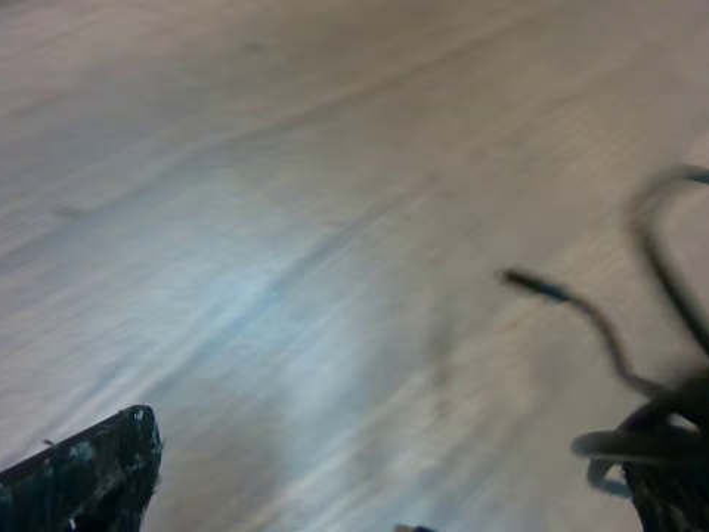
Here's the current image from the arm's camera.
camera depth of pixel 554,219: 39.9 cm
sensor-to-pixel 95,73 distance: 35.1 cm
d(pixel 6,257, pixel 554,219): 39.3 cm
lens-to-pixel 6,257 distance: 30.7 cm
measured depth of pixel 201,147: 35.1 cm
estimated depth of pixel 545,247: 39.0 cm
pixel 358,164 depth (from camera): 37.3 cm
